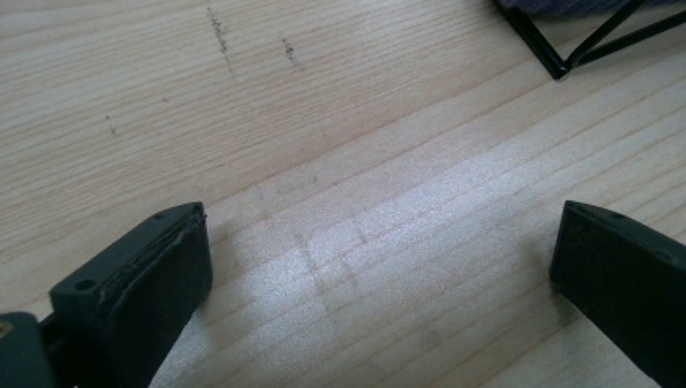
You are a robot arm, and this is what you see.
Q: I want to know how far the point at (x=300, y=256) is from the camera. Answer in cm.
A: 10.2 cm
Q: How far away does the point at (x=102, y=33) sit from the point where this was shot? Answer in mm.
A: 129 mm
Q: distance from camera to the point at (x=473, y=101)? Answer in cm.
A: 11.7 cm
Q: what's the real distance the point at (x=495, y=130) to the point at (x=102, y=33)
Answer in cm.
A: 14.4 cm
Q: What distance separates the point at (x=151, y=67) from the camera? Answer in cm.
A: 12.4 cm
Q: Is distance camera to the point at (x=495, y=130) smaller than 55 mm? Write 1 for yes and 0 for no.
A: 0
